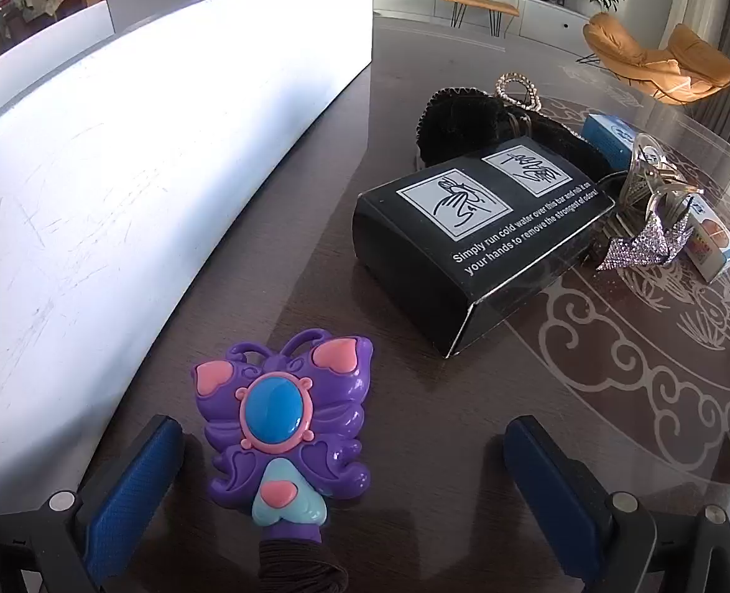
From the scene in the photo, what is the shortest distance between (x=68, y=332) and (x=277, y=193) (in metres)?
0.121

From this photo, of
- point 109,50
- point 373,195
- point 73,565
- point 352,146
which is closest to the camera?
point 73,565

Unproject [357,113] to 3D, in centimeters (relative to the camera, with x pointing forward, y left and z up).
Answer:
(23.5, 0.4, 12.2)

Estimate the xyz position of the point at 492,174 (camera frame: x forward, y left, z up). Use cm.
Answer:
(13.9, -5.0, 4.8)

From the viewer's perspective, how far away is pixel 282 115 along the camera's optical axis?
0.584ft

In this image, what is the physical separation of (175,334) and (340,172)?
0.116 meters

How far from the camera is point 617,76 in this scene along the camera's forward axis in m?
1.370

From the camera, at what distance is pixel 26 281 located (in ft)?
0.209

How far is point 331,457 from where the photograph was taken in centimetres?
8.8

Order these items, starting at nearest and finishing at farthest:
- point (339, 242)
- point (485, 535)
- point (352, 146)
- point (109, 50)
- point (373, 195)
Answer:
point (109, 50) < point (485, 535) < point (373, 195) < point (339, 242) < point (352, 146)

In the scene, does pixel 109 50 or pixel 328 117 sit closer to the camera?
pixel 109 50

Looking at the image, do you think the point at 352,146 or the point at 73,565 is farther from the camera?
the point at 352,146

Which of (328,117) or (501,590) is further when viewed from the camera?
(328,117)

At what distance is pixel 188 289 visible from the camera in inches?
5.62

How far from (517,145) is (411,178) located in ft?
0.208

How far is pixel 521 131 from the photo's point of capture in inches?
6.56

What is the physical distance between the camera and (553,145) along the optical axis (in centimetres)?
16.2

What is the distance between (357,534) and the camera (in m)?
0.094

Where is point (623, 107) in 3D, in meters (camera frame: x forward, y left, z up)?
(0.317, -0.292, 0.212)

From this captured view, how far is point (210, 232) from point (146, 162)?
0.052m

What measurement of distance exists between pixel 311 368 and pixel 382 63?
0.309 metres

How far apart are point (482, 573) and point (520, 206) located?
0.123 metres

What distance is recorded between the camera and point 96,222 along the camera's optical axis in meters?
0.084
